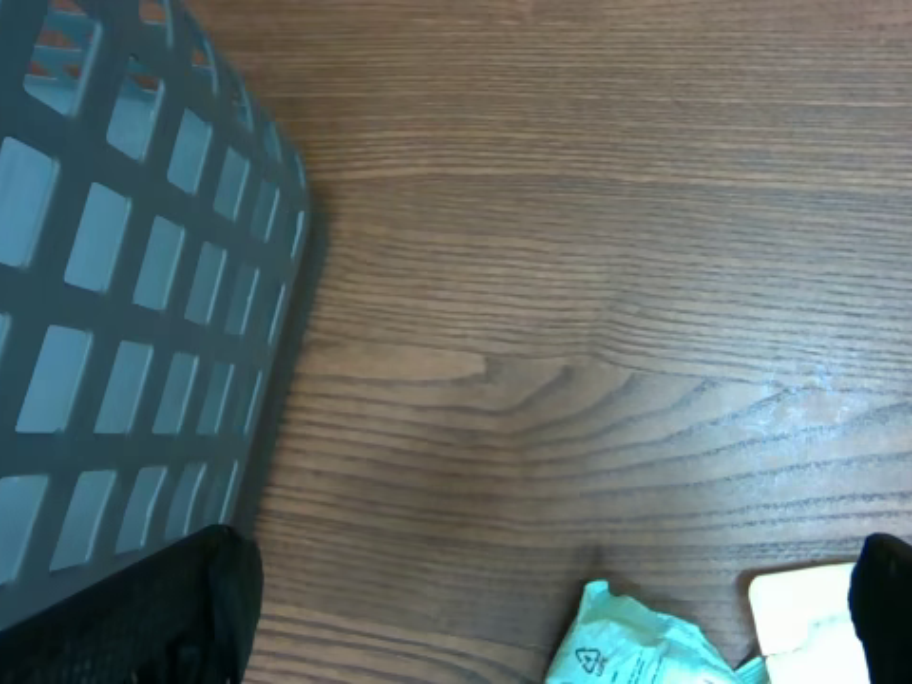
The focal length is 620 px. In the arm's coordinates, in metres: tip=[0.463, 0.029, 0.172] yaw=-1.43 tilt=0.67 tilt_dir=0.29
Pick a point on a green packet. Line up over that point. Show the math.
Green packet: pixel (631, 645)
Spot straight below the gripper: (596, 502)
Offset right in the image ≈ 0.014 m
Offset up in the image ≈ -0.051 m
Image right, in the arm's axes = (cos(yaw), sin(yaw)) = (cos(-1.43), sin(-1.43)) = (0.140, -0.990)
Image up, in the arm's axes = (-sin(yaw), cos(yaw)) = (0.990, 0.140)
Move = offset right * image right + offset up * image up = 0.014 * (0.140, -0.990) + (-0.051) * (0.990, 0.140) = (-0.049, -0.021) m
Goal = tip + move = (0.463, 0.029) + (-0.049, -0.021) = (0.414, 0.008) m
Length of the move = sqrt((-0.049)^2 + (-0.021)^2) = 0.053 m
Lined up before moving (within 0.02 m)? 0.053 >= 0.02, so no
